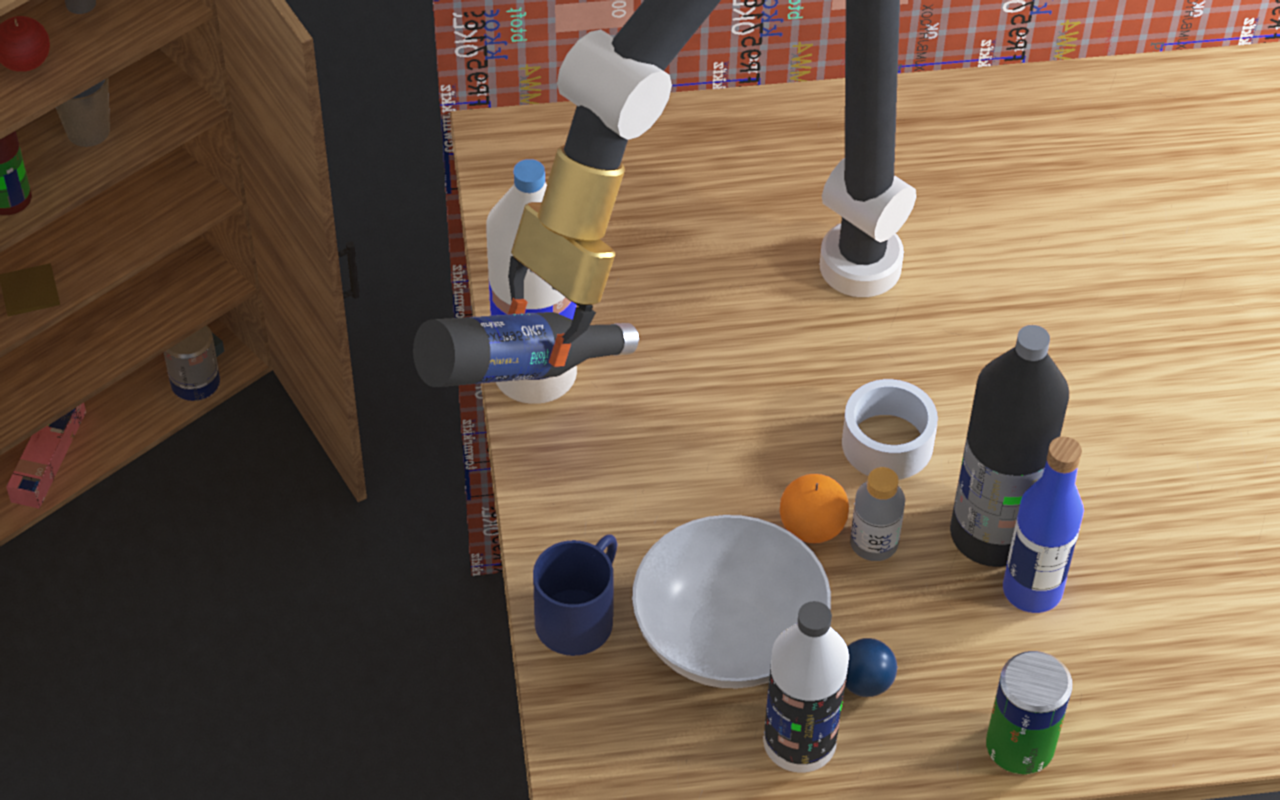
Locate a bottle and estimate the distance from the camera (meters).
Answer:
[1007,444], 2.485 meters

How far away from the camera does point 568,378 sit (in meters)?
2.759

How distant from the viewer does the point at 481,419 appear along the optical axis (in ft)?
11.428

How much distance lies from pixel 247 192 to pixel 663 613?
4.316 ft

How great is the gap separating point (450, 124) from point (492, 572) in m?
0.925

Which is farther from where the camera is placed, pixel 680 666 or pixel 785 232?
pixel 785 232

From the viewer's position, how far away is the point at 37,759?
11.731 feet

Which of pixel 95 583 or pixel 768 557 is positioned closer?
pixel 768 557

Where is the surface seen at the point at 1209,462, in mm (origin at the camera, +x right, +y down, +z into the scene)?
(589, 65, 2727)

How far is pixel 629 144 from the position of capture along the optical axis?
9.814ft

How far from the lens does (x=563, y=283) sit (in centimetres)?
234.2

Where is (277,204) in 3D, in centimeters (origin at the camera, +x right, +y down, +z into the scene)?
(-48.6, -26.2, 353.6)

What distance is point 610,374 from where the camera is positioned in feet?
9.145

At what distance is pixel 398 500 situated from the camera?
3847 mm

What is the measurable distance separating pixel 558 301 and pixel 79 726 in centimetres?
130.2

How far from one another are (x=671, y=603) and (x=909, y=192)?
51.9 centimetres

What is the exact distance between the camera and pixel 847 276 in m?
2.833

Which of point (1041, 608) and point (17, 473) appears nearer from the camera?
point (1041, 608)
